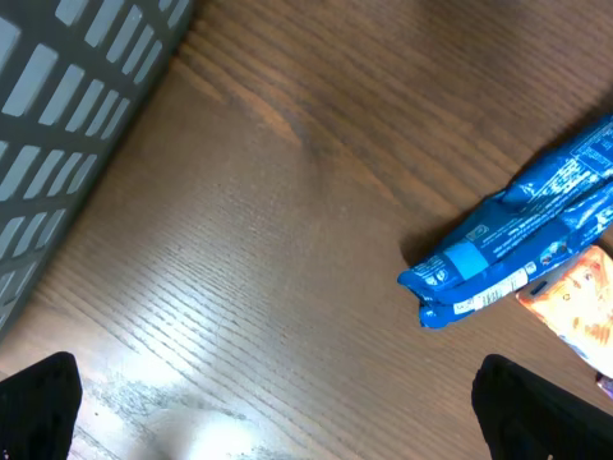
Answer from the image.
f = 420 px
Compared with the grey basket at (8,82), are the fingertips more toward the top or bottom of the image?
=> bottom
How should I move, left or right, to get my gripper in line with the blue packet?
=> right
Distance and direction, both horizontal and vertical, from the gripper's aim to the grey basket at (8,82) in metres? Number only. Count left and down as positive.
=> [0.085, -0.057]
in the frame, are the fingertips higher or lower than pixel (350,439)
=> higher
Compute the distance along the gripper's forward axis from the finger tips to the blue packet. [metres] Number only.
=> 0.160
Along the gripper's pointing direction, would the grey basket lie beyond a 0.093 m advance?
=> no
